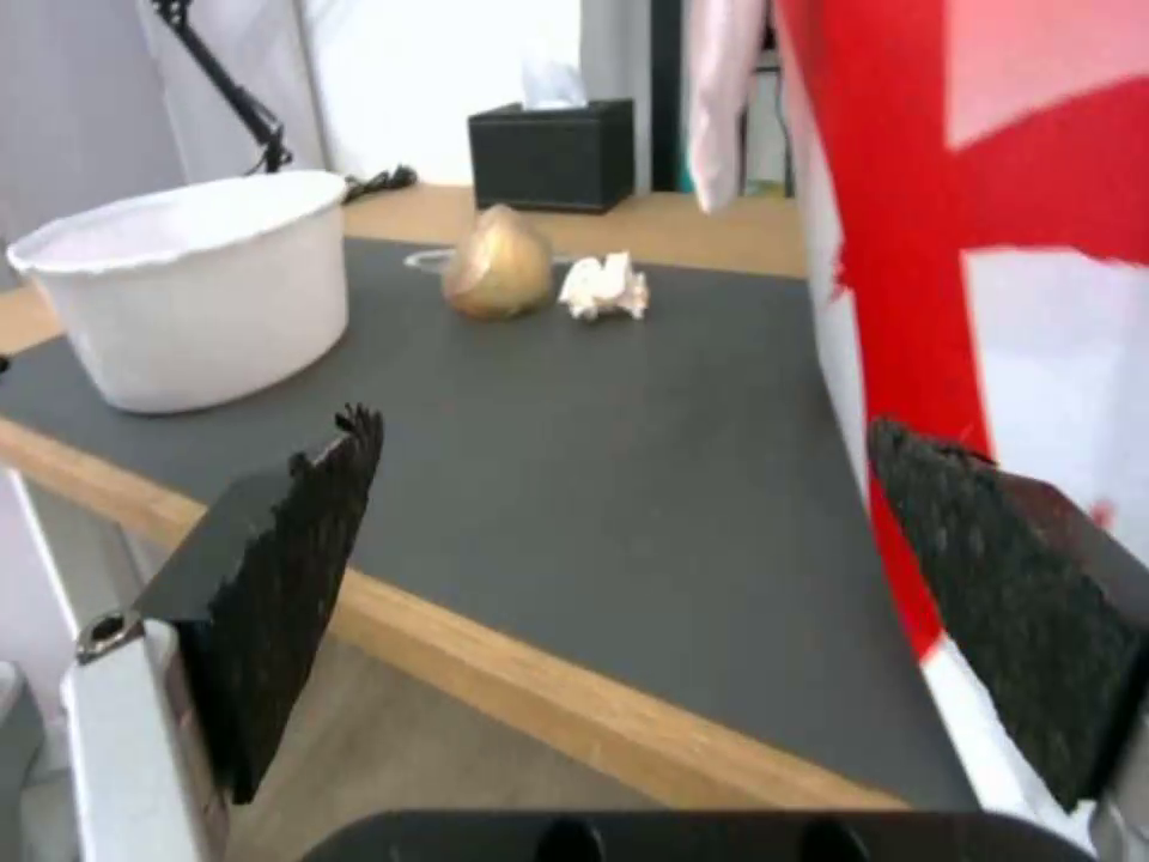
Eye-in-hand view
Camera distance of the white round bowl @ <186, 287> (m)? 0.376 m.
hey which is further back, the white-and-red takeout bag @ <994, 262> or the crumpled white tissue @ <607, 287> The crumpled white tissue.
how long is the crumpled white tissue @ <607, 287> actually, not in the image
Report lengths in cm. 7.1 cm.
